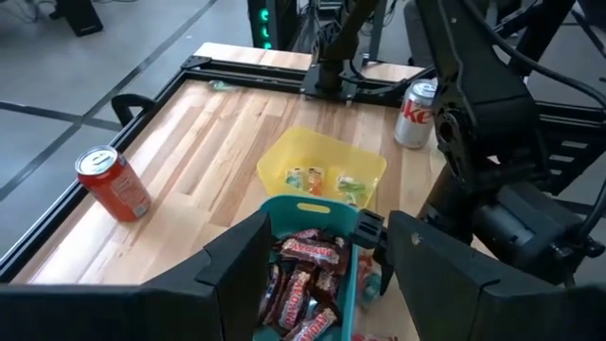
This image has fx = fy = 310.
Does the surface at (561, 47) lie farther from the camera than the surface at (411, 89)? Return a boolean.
True
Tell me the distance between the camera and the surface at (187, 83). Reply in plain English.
The distance between the lens and the surface at (187, 83) is 76.7cm.
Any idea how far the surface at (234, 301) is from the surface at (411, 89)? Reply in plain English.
Between the surface at (234, 301) and the surface at (411, 89), the distance is 54.1cm.
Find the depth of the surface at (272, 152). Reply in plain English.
The distance from the camera to the surface at (272, 152) is 52.1cm.
